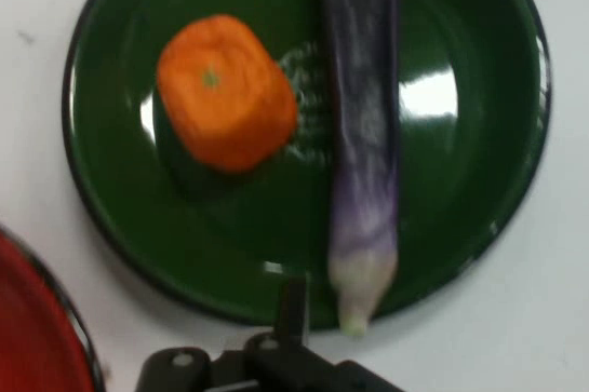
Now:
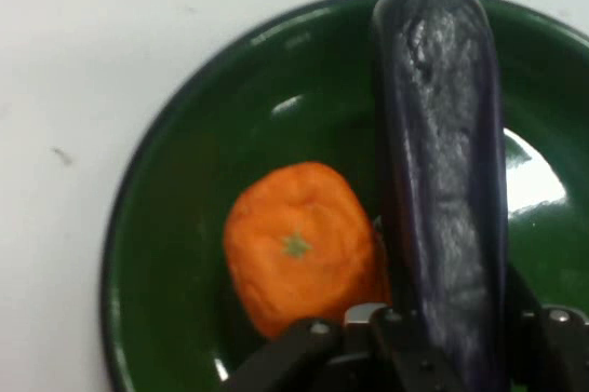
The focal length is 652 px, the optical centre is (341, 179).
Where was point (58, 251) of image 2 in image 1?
[30, 110]
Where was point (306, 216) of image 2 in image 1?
[216, 55]
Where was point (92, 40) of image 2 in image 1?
out of view
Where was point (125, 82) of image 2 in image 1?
out of view
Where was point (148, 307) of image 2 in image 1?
[104, 141]
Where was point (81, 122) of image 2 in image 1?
[37, 6]
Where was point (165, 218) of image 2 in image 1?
[112, 74]
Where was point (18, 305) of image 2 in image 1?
[3, 153]
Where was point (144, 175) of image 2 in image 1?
[90, 38]
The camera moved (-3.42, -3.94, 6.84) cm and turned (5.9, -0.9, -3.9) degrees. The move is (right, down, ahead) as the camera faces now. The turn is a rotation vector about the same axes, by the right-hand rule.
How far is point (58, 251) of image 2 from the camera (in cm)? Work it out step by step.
Same point in image 1: (30, 110)
Lens distortion: small
Without the rotation = (30, 110) rotated by (-5.9, 0.9, 3.9) degrees = (48, 157)
Shift in y = 157 - 251 = -94 px
Pixels from centre = 157 - 179 = -22 px
Depth = (focal length × move down - pixels from centre × move ahead) / shift = (652 × (-3.94) - (-22) × 6.84) / (-94) = (-2568.88 - (-150.48)) / (-94) = -2418.4 / (-94) = 25.7 cm
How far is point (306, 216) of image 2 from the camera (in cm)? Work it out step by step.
Same point in image 1: (216, 55)
Lens distortion: small
Without the rotation = (216, 55) rotated by (-5.9, 0.9, 3.9) degrees = (235, 116)
Shift in y = 116 - 216 = -100 px
Pixels from centre = 116 - 179 = -63 px
Depth = (focal length × move down - pixels from centre × move ahead) / shift = (652 × (-3.94) - (-63) × 6.84) / (-100) = (-2568.88 - (-430.92)) / (-100) = -2137.96 / (-100) = 21.4 cm
